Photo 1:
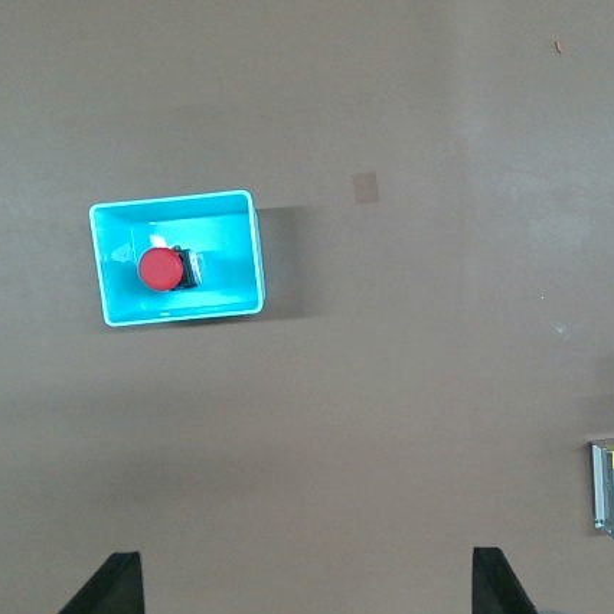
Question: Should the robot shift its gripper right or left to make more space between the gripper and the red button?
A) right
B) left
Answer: A

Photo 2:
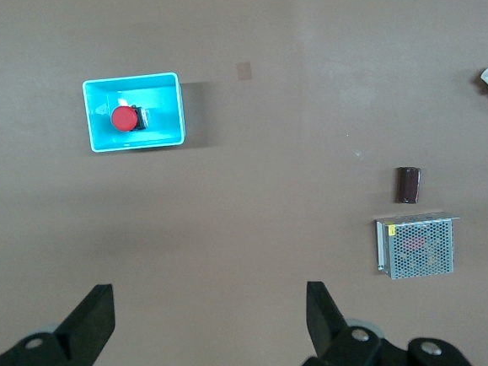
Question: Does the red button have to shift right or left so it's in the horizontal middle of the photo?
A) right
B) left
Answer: A

